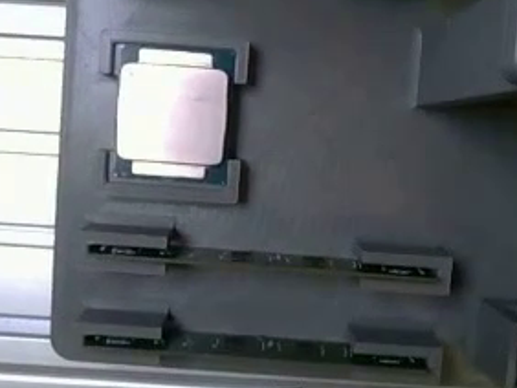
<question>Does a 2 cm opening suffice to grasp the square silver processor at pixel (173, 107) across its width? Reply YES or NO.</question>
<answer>NO</answer>
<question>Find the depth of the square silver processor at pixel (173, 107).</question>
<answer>28 cm</answer>
